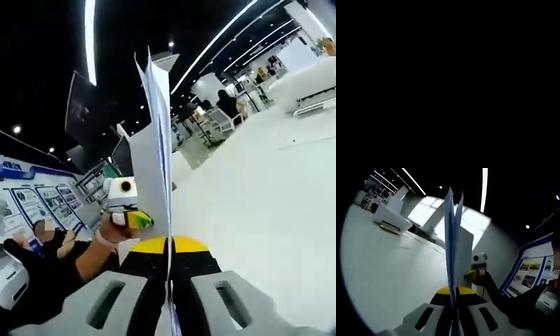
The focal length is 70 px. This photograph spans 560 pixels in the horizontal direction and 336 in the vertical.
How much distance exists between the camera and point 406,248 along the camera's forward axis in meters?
0.431

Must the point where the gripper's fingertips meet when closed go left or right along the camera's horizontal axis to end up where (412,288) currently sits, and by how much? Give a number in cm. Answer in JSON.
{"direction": "left", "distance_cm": 13.2}

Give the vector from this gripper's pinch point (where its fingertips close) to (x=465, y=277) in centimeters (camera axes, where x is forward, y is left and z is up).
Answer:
(8.5, -3.8, -2.5)

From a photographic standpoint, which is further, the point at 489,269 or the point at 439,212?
the point at 439,212

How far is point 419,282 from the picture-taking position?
24.3 cm

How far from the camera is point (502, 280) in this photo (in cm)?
195.1

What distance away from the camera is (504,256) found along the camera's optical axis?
2.088 m

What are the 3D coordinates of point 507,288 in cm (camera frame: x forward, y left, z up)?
(143.8, -144.4, -99.2)

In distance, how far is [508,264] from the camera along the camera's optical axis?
198.6cm

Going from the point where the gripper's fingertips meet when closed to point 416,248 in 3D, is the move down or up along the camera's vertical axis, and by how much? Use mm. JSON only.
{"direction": "up", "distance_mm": 84}

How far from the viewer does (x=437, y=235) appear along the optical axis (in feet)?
8.578

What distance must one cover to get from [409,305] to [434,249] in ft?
3.219

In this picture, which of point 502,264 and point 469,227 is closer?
point 502,264

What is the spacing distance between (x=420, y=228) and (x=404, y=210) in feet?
11.605

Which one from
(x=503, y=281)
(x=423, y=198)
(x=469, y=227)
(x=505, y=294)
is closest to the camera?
(x=505, y=294)

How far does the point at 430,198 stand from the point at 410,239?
13.586 feet

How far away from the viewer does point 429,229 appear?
2.325 m

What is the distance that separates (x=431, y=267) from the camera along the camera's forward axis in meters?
0.449

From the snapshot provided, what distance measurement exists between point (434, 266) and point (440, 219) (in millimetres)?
2835

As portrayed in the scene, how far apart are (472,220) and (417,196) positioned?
14.659 ft

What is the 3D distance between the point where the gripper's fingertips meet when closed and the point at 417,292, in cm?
15.6

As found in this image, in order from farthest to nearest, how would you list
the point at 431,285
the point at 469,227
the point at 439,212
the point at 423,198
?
the point at 423,198 > the point at 439,212 > the point at 469,227 > the point at 431,285

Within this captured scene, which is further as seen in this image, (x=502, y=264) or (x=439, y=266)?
(x=502, y=264)

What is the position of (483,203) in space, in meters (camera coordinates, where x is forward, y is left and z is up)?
(1.748, -0.883, 1.466)

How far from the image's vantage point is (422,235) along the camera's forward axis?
233.1 centimetres

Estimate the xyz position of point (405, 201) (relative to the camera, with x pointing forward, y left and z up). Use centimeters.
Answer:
(403.5, 408.6, 424.0)

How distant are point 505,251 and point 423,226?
11.510 ft
